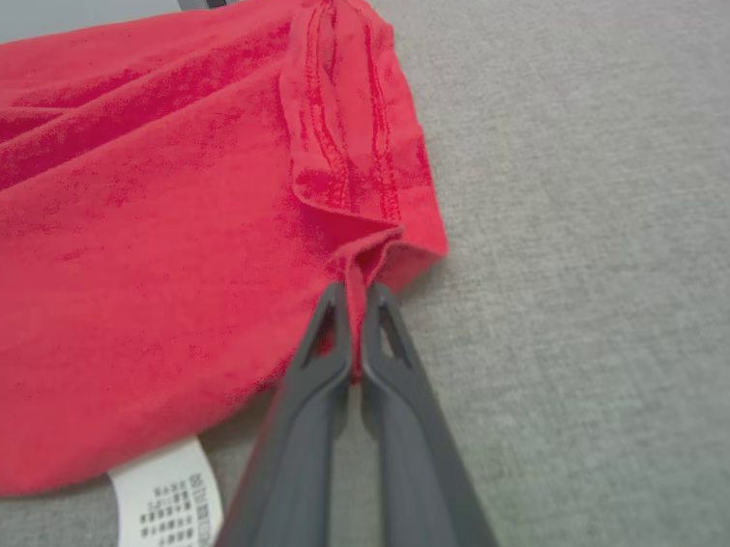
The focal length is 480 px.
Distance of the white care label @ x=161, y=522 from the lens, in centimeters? Its depth is about 10.0 centimeters.
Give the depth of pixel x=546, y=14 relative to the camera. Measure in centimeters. The camera is 23.4 centimeters from pixel x=546, y=14.
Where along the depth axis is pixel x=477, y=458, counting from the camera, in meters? Around 0.100 meters.
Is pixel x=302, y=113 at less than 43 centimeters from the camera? Yes
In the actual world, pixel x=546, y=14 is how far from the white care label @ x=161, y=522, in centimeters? I get 25.8 centimeters.
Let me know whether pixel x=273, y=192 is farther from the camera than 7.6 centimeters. Yes
